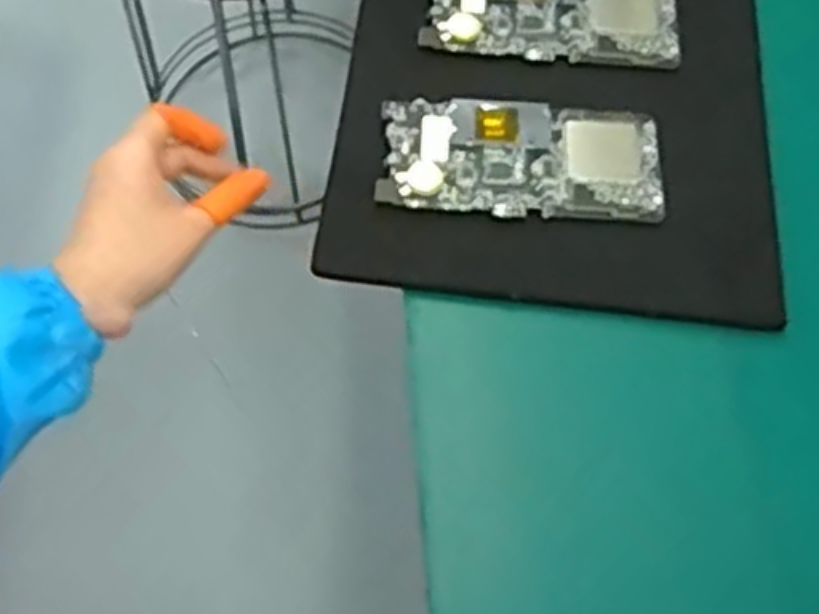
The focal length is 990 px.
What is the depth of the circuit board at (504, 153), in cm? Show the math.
Edges: (384, 153), (662, 169)
Actual size ≈ 15.7 cm
Apparent size = √((662 − 384)² + (169 − 153)²) = 278 px
Distance from the camera = focal length × actual size / apparent size = 990 × 15.7 / 278 = 55.9 cm
